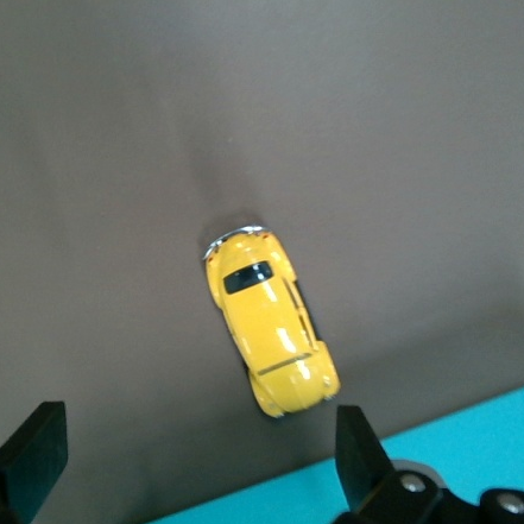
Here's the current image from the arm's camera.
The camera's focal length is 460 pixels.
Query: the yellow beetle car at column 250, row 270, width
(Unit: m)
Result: 0.042 metres
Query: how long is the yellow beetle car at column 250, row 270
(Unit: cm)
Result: 10.5 centimetres
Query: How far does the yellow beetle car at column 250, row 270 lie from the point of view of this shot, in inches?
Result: 9.5 inches
